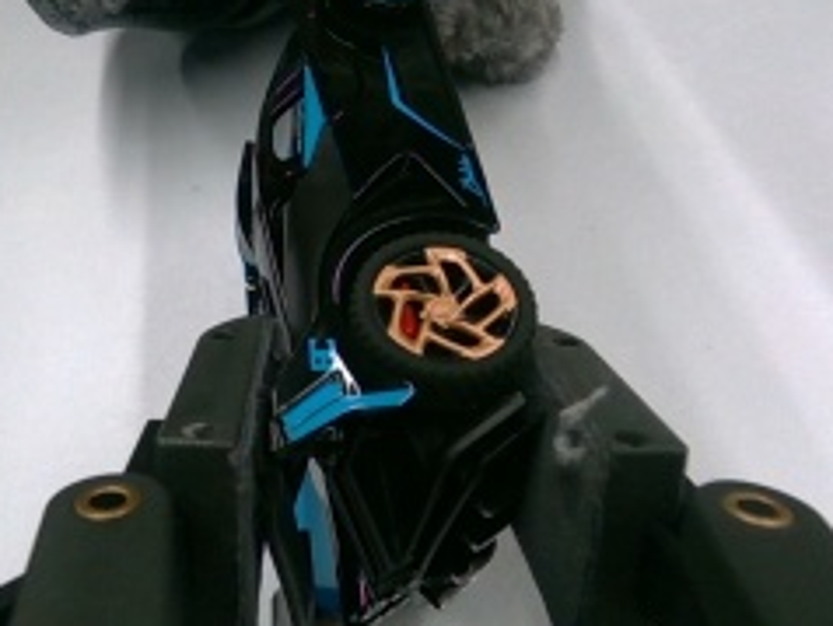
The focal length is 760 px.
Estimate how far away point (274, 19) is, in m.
0.240
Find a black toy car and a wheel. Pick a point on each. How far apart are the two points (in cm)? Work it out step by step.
Black toy car: pixel (379, 278), depth ≈ 8.0 cm
Wheel: pixel (442, 313), depth ≈ 7.7 cm
Difference in the image plane ≈ 0.7 cm
Depth difference = 8.0 − 7.7 = 0.3 cm
Total distance = √(difference in the image plane² + depth difference²) = √(0.7² + 0.3²) = 0.8 cm
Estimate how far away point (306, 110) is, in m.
0.101
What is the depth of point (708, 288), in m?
0.172
